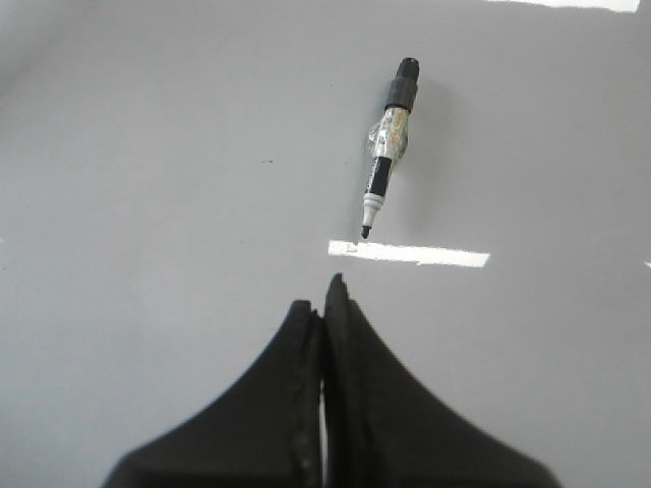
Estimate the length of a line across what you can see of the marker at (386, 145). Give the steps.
Real size ≈ 12.6 cm
Edge pixels: (371, 227), (402, 61)
Size in the image = √((402 - 371)² + (227 - 61)²) = 169 px
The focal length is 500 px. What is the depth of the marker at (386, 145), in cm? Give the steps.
Depth = focal length × real size / size in the image = 500 × 12.6 / 169 = 37.3 cm
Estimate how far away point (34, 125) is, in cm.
36.1
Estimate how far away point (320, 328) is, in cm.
11.9
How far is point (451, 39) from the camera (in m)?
0.397
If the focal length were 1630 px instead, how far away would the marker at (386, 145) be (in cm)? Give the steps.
Depth = focal length × real size / size in the image = 1630 × 12.6 / 169 = 121.5 cm
